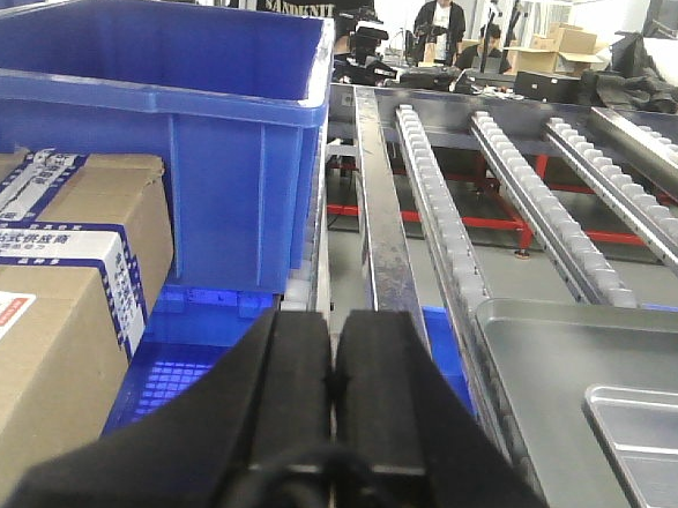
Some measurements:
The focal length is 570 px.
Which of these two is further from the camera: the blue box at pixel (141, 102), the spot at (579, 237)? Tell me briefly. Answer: The more distant is the spot at (579, 237).
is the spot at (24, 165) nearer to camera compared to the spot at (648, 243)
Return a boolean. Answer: true
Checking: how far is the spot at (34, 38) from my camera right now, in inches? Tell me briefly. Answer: Roughly 25.3 in.
